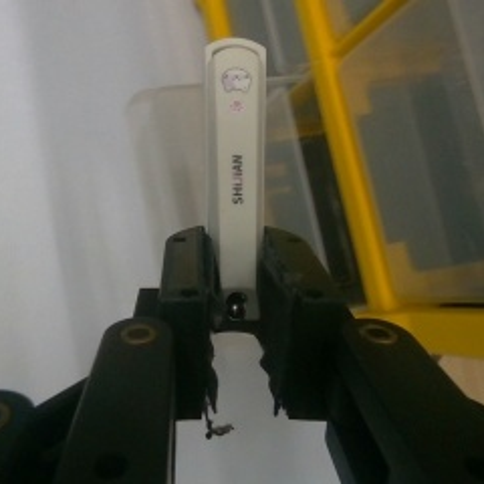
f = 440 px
How wide is the white stick at (232, 152), so I know how far to open the claw?

0.4 inches

longest dimension the white stick at (232, 152)

2.0 inches

